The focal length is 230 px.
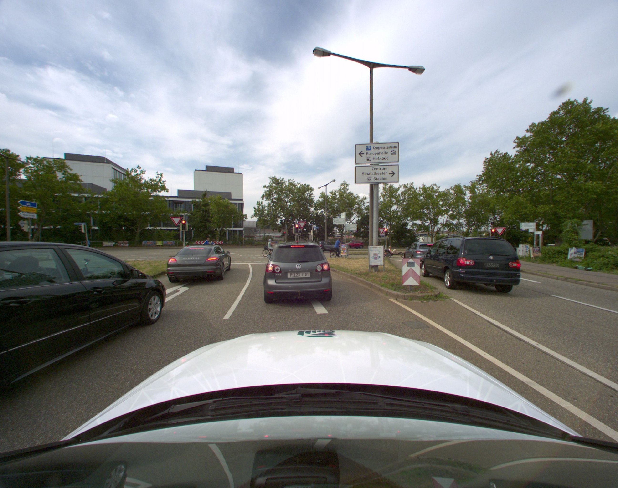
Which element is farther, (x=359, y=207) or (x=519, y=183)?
(x=359, y=207)

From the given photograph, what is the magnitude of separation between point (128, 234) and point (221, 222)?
14.3 m

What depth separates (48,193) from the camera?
102 feet

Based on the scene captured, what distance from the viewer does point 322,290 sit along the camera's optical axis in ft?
18.4

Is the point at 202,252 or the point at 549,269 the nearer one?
the point at 202,252

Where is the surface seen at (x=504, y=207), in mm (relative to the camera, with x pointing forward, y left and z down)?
(34847, -28873, -5188)

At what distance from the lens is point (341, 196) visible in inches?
1740

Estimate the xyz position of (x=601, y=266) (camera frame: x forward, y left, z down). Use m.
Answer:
(12.73, -15.87, 1.32)

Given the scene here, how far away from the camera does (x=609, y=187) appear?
2883cm

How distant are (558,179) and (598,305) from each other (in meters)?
36.1

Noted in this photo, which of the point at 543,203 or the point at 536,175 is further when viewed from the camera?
the point at 536,175

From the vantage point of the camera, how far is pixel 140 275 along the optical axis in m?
3.90

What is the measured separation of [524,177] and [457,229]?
28.7m

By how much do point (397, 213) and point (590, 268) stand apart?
3815 cm

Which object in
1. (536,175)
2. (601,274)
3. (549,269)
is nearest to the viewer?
(601,274)

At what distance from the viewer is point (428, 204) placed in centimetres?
5199

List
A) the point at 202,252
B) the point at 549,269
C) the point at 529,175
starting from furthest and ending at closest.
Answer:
1. the point at 529,175
2. the point at 549,269
3. the point at 202,252

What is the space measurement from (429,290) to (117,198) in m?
42.2

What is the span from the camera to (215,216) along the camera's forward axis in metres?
43.2

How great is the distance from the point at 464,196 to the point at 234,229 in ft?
191

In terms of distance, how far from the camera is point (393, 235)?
5314 cm

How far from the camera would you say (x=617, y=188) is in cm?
2809

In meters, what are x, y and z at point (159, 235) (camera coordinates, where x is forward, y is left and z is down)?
(39.70, 26.45, -1.29)
